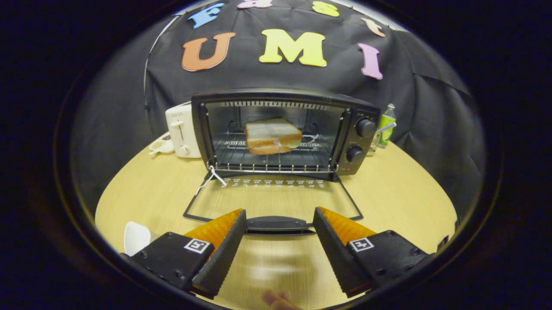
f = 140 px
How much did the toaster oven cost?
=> Can't tell from the photo.
The green bottle seen at <386, 137> is how far from the camera?
=> 43 cm.
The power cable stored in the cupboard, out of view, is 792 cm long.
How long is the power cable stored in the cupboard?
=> The power cable in the cupboard is 792 cm long.
depth from camera for the spot at pixel <321, 221>
=> 12 cm.
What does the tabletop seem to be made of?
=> It seems to be made of light-coloured wood or a wood-look laminate.
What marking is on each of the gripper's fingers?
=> Each finger has a small square black-and-white marker on it.
